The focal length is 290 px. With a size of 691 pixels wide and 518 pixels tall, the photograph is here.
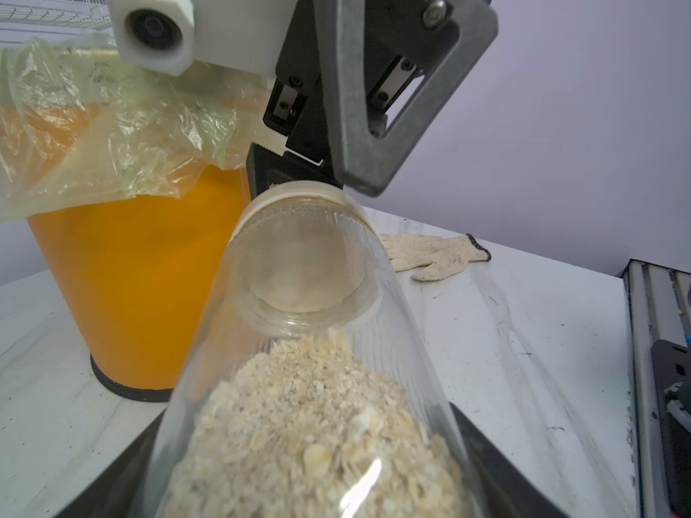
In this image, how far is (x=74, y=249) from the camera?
18.5 centimetres

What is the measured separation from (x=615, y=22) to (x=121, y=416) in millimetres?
738

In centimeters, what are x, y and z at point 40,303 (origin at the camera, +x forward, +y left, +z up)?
(36.2, 42.6, -5.9)

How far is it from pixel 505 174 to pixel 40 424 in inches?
28.15

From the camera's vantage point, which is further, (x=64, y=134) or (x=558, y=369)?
(x=558, y=369)

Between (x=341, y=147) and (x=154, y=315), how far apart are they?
22.1 centimetres

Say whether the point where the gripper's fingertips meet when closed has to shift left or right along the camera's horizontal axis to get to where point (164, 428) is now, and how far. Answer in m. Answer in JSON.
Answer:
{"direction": "left", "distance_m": 0.040}

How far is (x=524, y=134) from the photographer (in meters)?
0.532

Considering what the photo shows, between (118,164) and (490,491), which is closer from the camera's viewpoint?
(490,491)

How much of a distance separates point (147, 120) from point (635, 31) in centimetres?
60.1

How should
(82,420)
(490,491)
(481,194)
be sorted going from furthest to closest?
(481,194) → (82,420) → (490,491)

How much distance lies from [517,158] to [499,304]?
27.7 cm

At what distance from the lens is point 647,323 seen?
404 mm

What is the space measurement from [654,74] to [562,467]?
1.609 ft

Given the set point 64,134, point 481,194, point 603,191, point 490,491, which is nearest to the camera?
point 490,491

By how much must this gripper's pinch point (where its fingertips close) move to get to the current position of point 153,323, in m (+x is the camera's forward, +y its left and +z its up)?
(0.131, 0.149, -0.001)

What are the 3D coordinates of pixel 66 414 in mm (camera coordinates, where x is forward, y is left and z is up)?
(244, 259, -135)

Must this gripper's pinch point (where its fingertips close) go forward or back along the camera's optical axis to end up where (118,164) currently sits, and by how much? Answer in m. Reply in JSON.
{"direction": "forward", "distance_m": 0.045}

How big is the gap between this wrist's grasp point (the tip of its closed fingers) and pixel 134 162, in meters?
0.149

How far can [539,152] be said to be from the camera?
53.0cm

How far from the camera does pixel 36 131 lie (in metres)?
0.135

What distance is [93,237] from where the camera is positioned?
0.591 ft

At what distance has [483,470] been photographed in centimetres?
7.4

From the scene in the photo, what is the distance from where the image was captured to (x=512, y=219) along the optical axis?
1.942ft

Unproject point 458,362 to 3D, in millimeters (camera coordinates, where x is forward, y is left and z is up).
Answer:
(329, -119, -104)

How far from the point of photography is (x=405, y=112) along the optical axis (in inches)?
3.64

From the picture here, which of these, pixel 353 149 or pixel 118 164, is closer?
pixel 353 149
